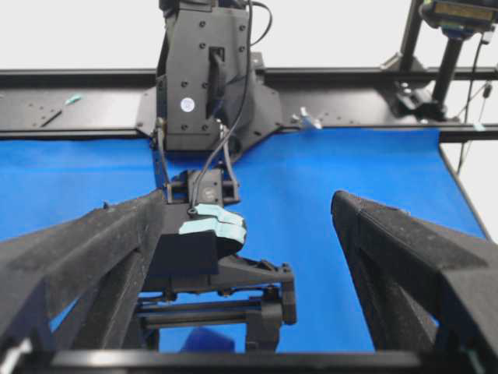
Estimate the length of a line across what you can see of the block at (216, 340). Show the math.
Physical size ≈ 4.5 cm
Opposite edges: (186, 340), (233, 340)
Size in the image = 233 − 186 = 47 px
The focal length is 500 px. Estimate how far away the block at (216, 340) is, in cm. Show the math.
Distance = focal length × physical size / size in the image = 500 × 4.5 / 47 = 47.9 cm
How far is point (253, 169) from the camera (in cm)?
64.7
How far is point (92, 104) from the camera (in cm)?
76.1
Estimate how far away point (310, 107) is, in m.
0.76
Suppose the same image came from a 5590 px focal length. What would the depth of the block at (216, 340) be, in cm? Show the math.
Distance = focal length × physical size / size in the image = 5590 × 4.5 / 47 = 535.2 cm
